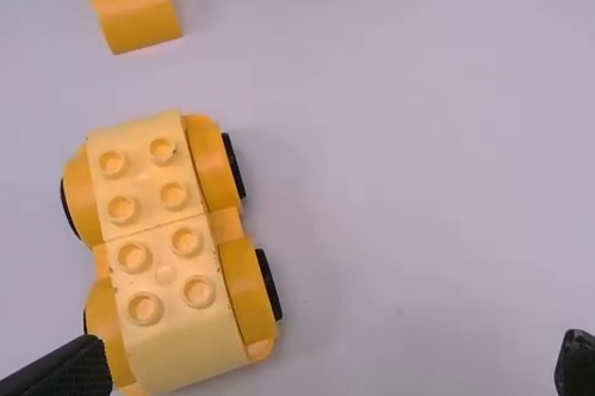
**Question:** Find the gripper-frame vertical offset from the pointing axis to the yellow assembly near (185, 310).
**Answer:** down: 2.1 centimeters

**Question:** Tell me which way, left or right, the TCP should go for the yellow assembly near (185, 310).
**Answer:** left

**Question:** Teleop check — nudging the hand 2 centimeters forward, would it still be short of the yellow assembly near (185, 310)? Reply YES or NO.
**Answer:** YES

